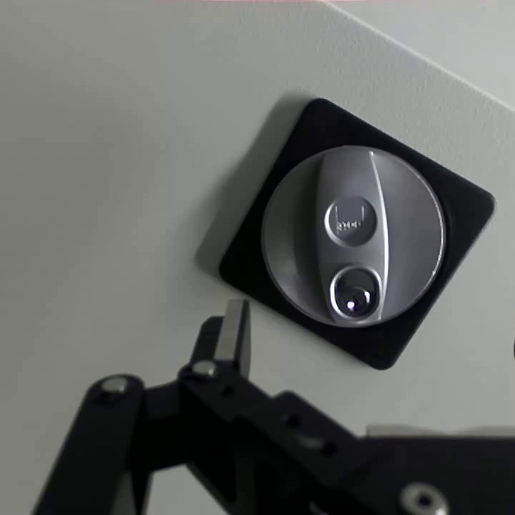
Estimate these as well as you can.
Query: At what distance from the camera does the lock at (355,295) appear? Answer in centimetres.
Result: 21 centimetres.
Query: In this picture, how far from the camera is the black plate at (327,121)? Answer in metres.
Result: 0.22 metres.
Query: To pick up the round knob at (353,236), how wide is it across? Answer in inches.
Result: 3 inches.
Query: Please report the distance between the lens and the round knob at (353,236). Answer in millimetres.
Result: 214 millimetres.
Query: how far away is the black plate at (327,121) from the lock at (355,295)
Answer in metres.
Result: 0.08 metres.
